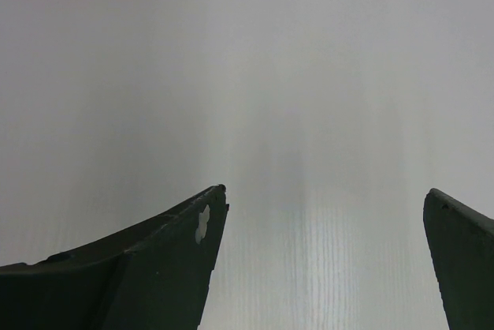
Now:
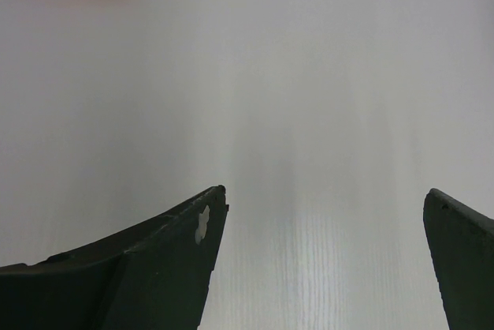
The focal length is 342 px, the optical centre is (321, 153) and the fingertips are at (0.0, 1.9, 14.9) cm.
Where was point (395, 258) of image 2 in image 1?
[406, 255]
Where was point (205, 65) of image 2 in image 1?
[213, 58]
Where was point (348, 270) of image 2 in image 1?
[358, 267]
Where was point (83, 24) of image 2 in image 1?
[86, 13]
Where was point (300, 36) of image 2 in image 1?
[311, 29]
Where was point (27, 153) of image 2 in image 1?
[29, 148]
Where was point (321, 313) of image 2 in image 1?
[330, 311]
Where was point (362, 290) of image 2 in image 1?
[372, 287]
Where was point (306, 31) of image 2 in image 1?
[317, 24]
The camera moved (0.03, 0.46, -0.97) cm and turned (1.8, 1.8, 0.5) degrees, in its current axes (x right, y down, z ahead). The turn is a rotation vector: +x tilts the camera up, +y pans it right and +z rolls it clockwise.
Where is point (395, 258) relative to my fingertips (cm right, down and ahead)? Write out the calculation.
In image 1: (406, 255)
Lens distortion: small
With the camera's turn undone = (406, 255) rotated by (-1.8, -1.8, -0.5) degrees = (396, 265)
Shift in y = 265 − 258 = 7 px, too small to triangulate
Depth ≈ 34.3 cm
Right of the camera = (x − centre x) × depth ÷ focal length = (395 − 321) × 34.3 ÷ 342 = 7.4 cm
Down from the camera = (y − centre y) × depth ÷ focal length = (258 − 153) × 34.3 ÷ 342 = 10.5 cm
Offset = (right, down, depth) − fingertips = (7.4, 10.5, 34.3) − (0.0, 1.9, 14.9) = (7.4, 8.6, 19.4) cm
Would the fingertips close on that exact spot? no
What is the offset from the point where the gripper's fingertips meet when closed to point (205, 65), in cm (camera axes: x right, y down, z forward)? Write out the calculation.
In image 1: (213, 58)
Lens distortion: small
With the camera's turn undone = (213, 58) rotated by (-1.8, -1.8, -0.5) degrees = (201, 70)
Shift in y = 70 − 65 = 5 px, too small to triangulate
Depth ≈ 30.6 cm
Right of the camera = (x − centre x) × depth ÷ focal length = (205 − 321) × 30.6 ÷ 342 = -10.4 cm
Down from the camera = (y − centre y) × depth ÷ focal length = (65 − 153) × 30.6 ÷ 342 = -7.9 cm
Offset = (right, down, depth) − fingertips = (-10.4, -7.9, 30.6) − (0.0, 1.9, 14.9) = (-10.4, -9.8, 15.7) cm
Would the fingertips close on that exact spot? no
